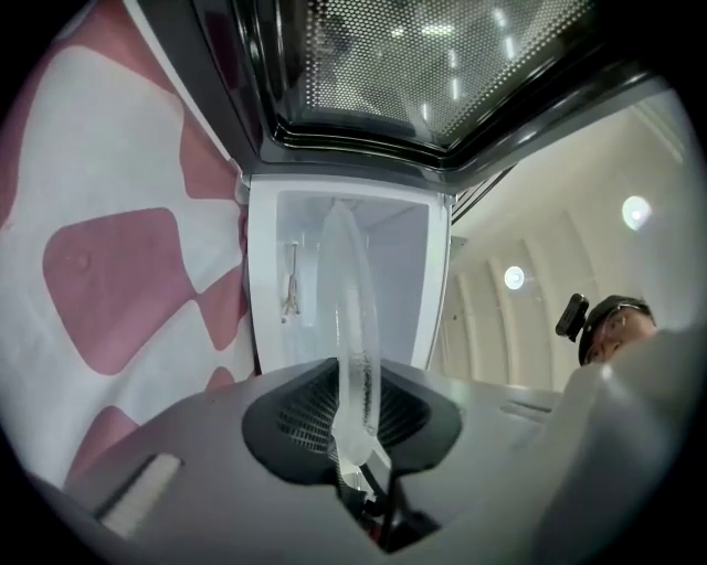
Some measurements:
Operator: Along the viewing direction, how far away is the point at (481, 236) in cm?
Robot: 371.5 cm
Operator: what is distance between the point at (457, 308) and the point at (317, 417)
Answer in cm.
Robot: 654.2 cm
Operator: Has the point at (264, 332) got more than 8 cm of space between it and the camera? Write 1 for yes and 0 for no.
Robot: 1
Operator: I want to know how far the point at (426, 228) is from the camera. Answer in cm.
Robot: 19.6 cm
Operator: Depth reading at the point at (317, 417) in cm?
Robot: 8.5 cm
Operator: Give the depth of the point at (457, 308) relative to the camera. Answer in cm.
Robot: 532.1 cm
